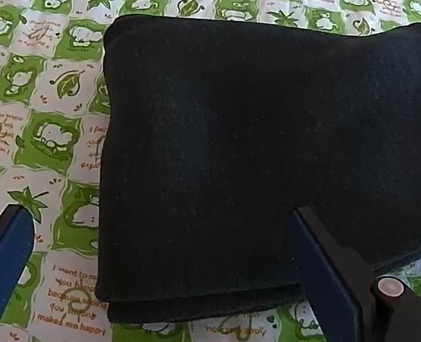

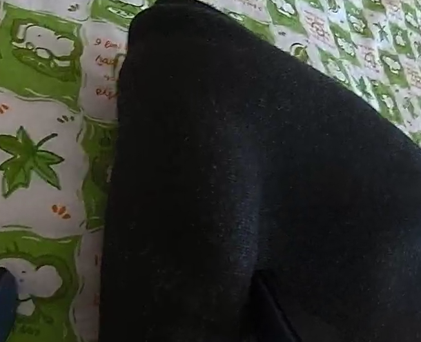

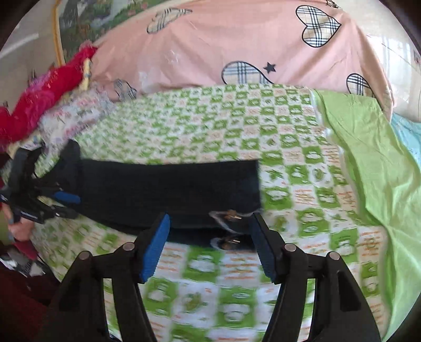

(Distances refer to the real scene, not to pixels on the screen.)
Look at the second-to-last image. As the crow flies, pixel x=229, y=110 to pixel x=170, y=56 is 2.5 cm.
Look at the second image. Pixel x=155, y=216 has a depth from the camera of 10.6 cm.
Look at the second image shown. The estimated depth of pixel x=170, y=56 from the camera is 12.0 cm.
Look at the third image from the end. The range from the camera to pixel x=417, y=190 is 17.0 cm.
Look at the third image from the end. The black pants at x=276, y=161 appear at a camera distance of 16.9 cm.
